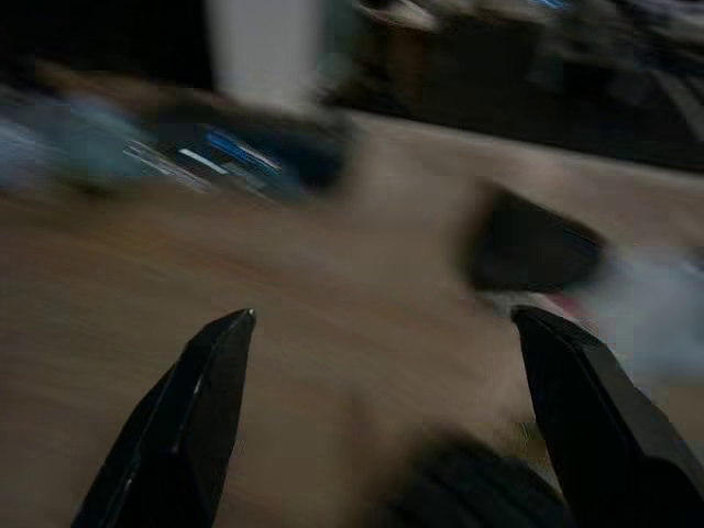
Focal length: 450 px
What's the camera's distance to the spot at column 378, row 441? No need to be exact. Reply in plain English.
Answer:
It's about 21 centimeters away.
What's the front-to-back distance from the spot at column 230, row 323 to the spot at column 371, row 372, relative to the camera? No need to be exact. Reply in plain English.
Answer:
by 14 centimeters
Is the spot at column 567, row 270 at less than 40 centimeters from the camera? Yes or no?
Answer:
yes
